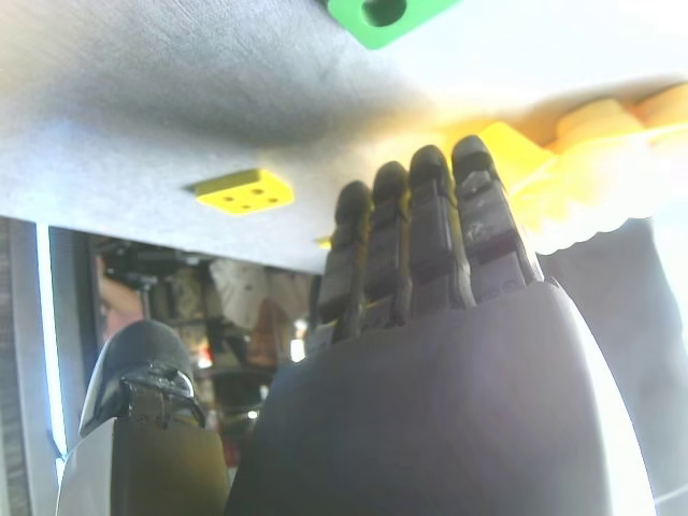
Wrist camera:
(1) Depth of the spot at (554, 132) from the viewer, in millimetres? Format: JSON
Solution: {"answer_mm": 192}
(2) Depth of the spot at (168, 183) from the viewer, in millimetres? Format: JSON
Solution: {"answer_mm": 176}
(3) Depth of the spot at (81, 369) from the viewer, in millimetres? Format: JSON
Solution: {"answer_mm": 368}
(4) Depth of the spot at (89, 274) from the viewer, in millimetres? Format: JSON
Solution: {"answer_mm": 400}
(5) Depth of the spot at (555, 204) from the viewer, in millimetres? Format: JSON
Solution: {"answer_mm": 201}
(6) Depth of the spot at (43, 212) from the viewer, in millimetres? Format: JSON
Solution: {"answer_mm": 181}
